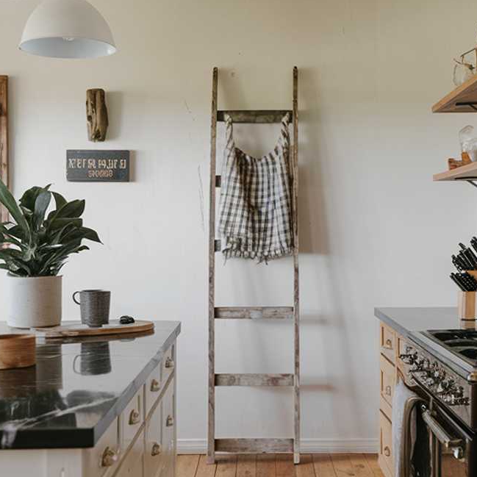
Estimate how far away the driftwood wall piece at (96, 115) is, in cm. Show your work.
Endpoints: (94, 88), (98, 142)
Actual size ~ 29.8 cm
Apparent size = sqrt((98 - 94)**2 + (142 - 88)**2) = 54 px
Focal length ~ 760 px
Depth = focal length * actual size / apparent size = 760 * 29.8 / 54 = 419.4 cm
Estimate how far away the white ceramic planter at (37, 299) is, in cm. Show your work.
Endpoints: (8, 302), (62, 302)
Actual size ~ 17.6 cm
Apparent size = 62 - 8 = 54 px
Depth = focal length * actual size / apparent size = 760 * 17.6 / 54 = 247.7 cm
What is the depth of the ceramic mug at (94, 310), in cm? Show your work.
Endpoints: (91, 289), (91, 328)
Actual size ~ 14.2 cm
Apparent size = 328 - 289 = 39 px
Depth = focal length * actual size / apparent size = 760 * 14.2 / 39 = 276.7 cm
